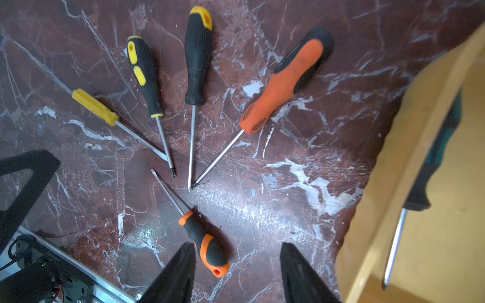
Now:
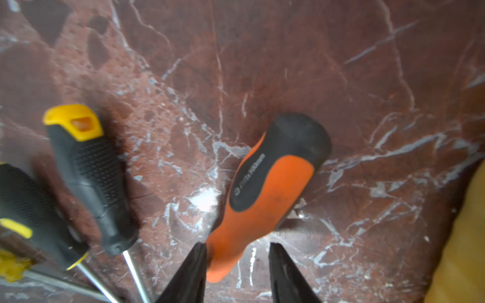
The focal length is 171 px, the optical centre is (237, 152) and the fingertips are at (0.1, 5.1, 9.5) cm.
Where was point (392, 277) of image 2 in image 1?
[354, 162]
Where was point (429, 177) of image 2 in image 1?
[385, 93]
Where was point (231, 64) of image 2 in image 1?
[292, 9]
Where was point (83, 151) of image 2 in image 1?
[204, 32]
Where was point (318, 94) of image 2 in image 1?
[334, 34]
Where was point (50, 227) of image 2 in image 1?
[154, 85]
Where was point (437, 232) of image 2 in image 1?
[386, 131]
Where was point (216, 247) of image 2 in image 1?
[255, 106]
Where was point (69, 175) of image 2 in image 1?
[192, 42]
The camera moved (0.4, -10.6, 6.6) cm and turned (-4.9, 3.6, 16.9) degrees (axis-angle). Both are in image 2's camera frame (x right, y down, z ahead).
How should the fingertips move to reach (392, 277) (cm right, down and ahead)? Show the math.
Same point in image 1: (354, 162)
Lens distortion: small
Without the rotation = (354, 162) rotated by (4.9, -3.6, -16.9) degrees = (336, 116)
Disparity in y = 116 - 277 = -161 px
Pixels from centre = 116 - 152 = -36 px
Depth = (focal length · move down - pixels from centre · move ahead) / disparity = (171 · (-10.6) - (-36) · 6.6) / (-161) = (-1812.6 - (-237.6)) / (-161) = -1575 / (-161) = 9.8 cm
Right of the camera ≈ 8.9 cm
Down from the camera ≈ 6.7 cm
Offset = (right, down, depth) - fingertips = (8.9, 6.7, 9.8) - (0.1, 5.1, 9.5) = (8.8, 1.6, 0.3) cm
Is that point where the fingertips would close? no
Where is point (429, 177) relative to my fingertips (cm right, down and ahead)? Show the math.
Same point in image 1: (385, 93)
Lens distortion: small
Without the rotation = (385, 93) rotated by (4.9, -3.6, -16.9) degrees = (348, 40)
Disparity in y = 40 - 177 = -137 px
Pixels from centre = 40 - 152 = -112 px
Depth = (focal length · move down - pixels from centre · move ahead) / disparity = (171 · (-10.6) - (-112) · 6.6) / (-137) = (-1812.6 - (-739.2)) / (-137) = -1073.4 / (-137) = 7.8 cm
Right of the camera = (x - centre x) · depth / focal length = (429 - 237) · 7.8 / 171 = 8.8 cm
Down from the camera = (y - centre y) · depth / focal length = (177 - 152) · 7.8 / 171 = 1.1 cm
Offset = (right, down, depth) - fingertips = (8.8, 1.1, 7.8) - (0.1, 5.1, 9.5) = (8.7, -4.0, -1.7) cm
Is that point where the fingertips would close? no
